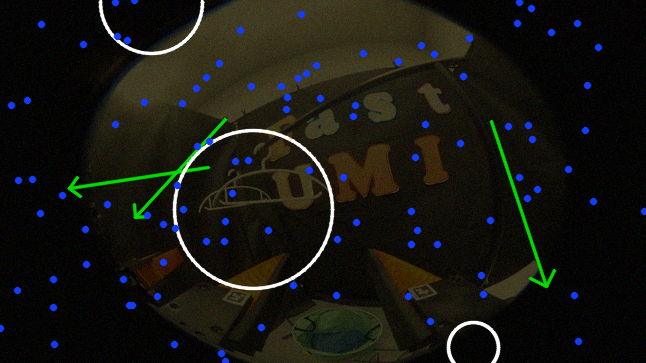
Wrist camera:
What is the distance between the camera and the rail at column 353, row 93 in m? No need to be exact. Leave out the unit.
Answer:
0.25
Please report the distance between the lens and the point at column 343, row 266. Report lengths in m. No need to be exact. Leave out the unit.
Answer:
1.01
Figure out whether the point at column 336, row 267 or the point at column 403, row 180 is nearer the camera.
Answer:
point at column 403, row 180
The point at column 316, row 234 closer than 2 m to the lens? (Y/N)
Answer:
Y.
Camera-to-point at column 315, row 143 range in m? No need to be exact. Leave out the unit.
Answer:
1.07
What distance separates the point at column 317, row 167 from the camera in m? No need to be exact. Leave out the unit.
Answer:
1.07
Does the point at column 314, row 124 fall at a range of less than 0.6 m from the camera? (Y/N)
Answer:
N.
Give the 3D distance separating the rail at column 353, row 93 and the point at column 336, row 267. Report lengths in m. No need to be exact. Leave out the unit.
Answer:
1.17
